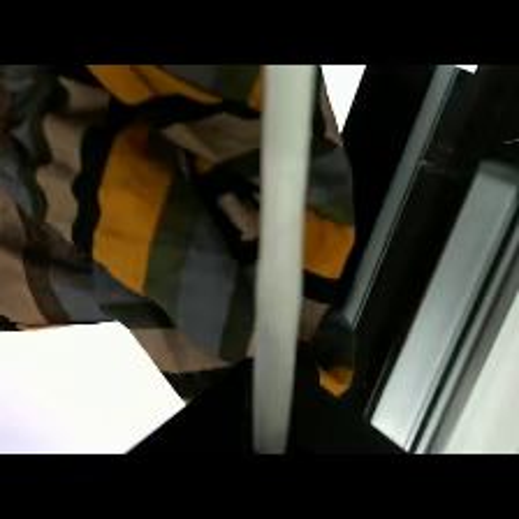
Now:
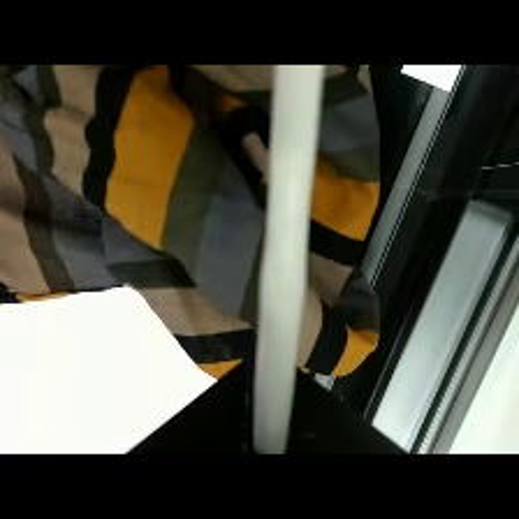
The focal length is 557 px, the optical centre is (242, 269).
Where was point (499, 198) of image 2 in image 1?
[511, 158]
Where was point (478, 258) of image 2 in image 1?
[491, 220]
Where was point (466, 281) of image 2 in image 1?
[479, 243]
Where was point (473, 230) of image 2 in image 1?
[486, 192]
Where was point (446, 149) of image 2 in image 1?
[457, 110]
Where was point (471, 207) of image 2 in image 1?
[483, 168]
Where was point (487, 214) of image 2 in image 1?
[500, 175]
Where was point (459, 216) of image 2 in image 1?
[472, 178]
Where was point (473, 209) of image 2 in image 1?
[484, 173]
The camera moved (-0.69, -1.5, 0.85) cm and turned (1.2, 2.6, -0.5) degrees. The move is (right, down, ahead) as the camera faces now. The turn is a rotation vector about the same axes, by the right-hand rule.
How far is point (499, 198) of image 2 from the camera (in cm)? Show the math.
Same point in image 1: (511, 158)
Lens distortion: small
With the camera's turn undone = (511, 158) rotated by (-1.2, -2.6, 0.5) degrees = (480, 174)
Shift in y = 174 - 198 = -24 px
Pixels from centre = 174 - 269 = -95 px
Depth = (focal length * move down - pixels from centre * move ahead) / shift = (557 * (-1.5) - (-95) * 0.85) / (-24) = (-835.5 - (-80.75)) / (-24) = -754.75 / (-24) = 31.4 cm
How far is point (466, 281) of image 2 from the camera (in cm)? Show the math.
Same point in image 1: (479, 243)
Lens distortion: small
With the camera's turn undone = (479, 243) rotated by (-1.2, -2.6, 0.5) degrees = (450, 257)
Shift in y = 257 - 281 = -24 px
Pixels from centre = 257 - 269 = -12 px
Depth = (focal length * move down - pixels from centre * move ahead) / shift = (557 * (-1.5) - (-12) * 0.85) / (-24) = (-835.5 - (-10.2)) / (-24) = -825.3 / (-24) = 34.4 cm
